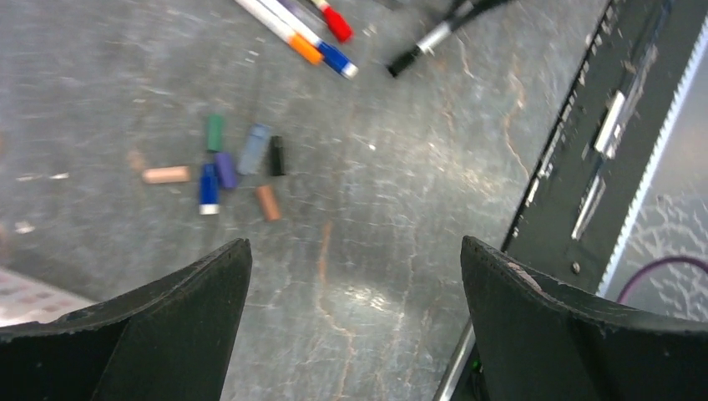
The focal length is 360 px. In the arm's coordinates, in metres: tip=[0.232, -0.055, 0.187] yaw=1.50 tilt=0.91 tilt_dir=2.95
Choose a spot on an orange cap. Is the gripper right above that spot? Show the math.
Orange cap: at (300, 45)
Where the gripper would land: (326, 226)
Gap right in the picture ≈ -0.023 m
Gap up in the picture ≈ 0.157 m
Picture right, in the arm's axes = (cos(yaw), sin(yaw)) = (cos(1.50), sin(1.50)) = (0.071, 0.997)
Picture up, in the arm's axes = (-sin(yaw), cos(yaw)) = (-0.997, 0.071)
Move = gap right × picture right + gap up × picture up = -0.023 × (0.071, 0.997) + 0.157 × (-0.997, 0.071) = (-0.158, -0.012) m
Goal = tip + move = (0.232, -0.055) + (-0.158, -0.012) = (0.074, -0.067) m
Length of the move = √((-0.158)² + (-0.012)²) = 0.158 m
Lined up (within 0.02 m)? 0.158 ≥ 0.02, so no
